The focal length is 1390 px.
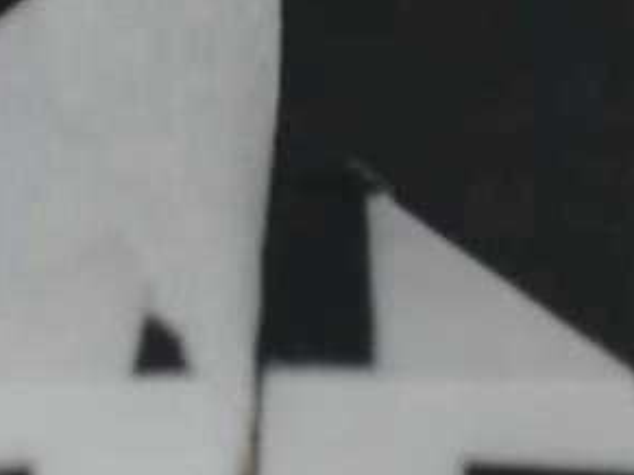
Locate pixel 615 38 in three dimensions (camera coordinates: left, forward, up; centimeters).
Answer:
(-5.8, 27.0, 3.9)

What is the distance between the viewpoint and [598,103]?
0.872ft

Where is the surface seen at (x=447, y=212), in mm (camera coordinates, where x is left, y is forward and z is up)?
(-24, 257, 5)

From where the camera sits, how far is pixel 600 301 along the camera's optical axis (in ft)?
0.833

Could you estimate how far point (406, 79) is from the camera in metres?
0.264

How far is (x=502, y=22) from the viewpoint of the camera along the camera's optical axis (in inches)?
10.61

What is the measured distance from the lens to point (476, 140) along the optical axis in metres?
0.262

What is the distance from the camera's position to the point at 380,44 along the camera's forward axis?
26.6 cm

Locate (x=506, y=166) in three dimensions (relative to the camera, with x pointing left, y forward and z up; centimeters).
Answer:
(-3.5, 26.0, 1.3)

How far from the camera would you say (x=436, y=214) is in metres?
0.256

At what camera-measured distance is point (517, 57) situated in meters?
0.267

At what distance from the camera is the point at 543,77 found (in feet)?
0.875
